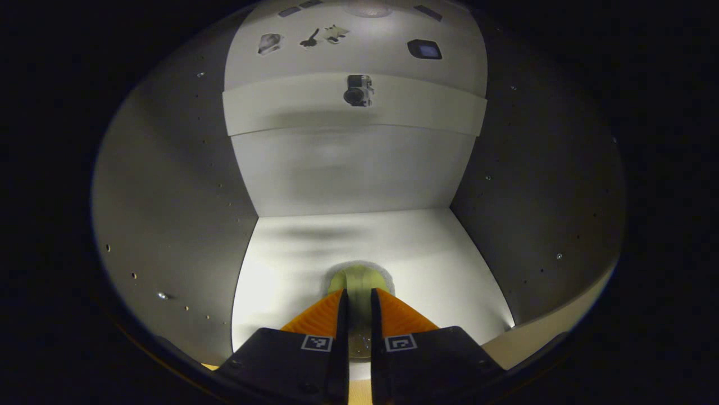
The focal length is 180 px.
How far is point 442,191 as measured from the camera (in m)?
0.299

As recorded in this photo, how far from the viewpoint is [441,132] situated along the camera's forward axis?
0.217m

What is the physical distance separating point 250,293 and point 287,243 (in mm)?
99

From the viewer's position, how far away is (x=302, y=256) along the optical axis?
224 millimetres

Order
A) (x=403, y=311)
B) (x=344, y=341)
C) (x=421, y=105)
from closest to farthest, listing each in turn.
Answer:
(x=344, y=341)
(x=403, y=311)
(x=421, y=105)

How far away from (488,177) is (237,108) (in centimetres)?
36.4

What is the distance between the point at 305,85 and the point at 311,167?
4.99 inches

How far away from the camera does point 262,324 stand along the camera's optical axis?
0.460 feet

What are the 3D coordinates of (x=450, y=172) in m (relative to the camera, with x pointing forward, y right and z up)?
(0.271, 0.156, 0.065)

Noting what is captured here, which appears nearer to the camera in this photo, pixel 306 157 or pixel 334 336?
pixel 334 336

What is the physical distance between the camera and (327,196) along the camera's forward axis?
0.274 meters

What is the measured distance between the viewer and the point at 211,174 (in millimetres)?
144

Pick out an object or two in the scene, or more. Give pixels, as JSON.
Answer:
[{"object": "cabinet", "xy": [168, 224]}]

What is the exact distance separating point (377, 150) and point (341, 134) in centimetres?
5.5

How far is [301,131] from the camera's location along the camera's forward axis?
198 mm

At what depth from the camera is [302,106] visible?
0.174 m

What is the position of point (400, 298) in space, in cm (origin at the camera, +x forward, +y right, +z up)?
(18.1, 4.9, -12.2)

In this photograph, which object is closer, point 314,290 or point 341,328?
point 341,328
